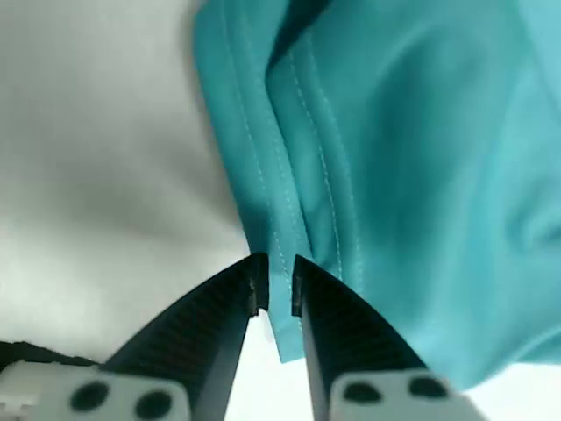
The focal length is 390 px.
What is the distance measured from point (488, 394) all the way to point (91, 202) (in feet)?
0.532

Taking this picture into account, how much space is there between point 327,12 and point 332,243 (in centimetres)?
7.0

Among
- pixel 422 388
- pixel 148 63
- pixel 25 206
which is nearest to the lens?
pixel 422 388

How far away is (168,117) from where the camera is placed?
11.3 cm

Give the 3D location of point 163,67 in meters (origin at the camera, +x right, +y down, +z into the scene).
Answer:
(-0.034, -0.038, 0.107)

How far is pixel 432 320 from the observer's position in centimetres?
14.2

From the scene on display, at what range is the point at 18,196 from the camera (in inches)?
4.93

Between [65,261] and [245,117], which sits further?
[65,261]

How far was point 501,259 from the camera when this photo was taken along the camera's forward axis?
0.448 ft

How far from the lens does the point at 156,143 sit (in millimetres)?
116

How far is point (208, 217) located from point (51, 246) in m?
0.055

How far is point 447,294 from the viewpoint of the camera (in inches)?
5.47

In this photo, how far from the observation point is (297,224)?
12.8cm

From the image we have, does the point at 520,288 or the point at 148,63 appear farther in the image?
the point at 520,288

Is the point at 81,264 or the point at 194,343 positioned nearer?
the point at 194,343

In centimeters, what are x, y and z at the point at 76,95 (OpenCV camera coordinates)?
(-5.9, -3.2, 11.1)

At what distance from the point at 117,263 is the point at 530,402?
6.54 inches

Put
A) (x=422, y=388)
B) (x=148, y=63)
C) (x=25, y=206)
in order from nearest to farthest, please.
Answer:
(x=422, y=388) → (x=148, y=63) → (x=25, y=206)

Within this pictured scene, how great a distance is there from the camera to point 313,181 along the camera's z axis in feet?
0.408

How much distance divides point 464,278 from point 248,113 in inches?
3.62

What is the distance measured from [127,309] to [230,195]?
6.0 cm

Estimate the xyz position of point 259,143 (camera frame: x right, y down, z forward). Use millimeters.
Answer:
(-9, -20, 117)

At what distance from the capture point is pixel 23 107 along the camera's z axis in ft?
0.371
